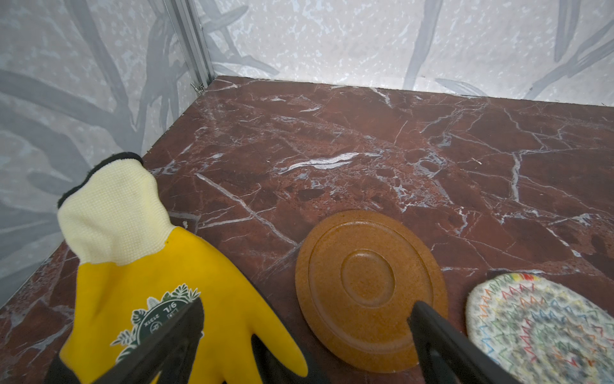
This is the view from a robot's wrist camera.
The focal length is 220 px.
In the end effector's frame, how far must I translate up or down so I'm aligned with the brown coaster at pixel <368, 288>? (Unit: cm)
down 4.4
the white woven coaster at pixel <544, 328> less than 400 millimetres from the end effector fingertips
Yes
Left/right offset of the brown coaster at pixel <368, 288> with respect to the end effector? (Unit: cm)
right 4.8
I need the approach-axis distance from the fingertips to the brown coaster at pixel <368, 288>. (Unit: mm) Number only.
50
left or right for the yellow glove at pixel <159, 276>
left
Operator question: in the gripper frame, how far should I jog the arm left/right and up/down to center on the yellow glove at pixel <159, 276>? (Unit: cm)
left 9.6, down 2.3
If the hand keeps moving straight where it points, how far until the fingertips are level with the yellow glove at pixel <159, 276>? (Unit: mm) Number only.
44
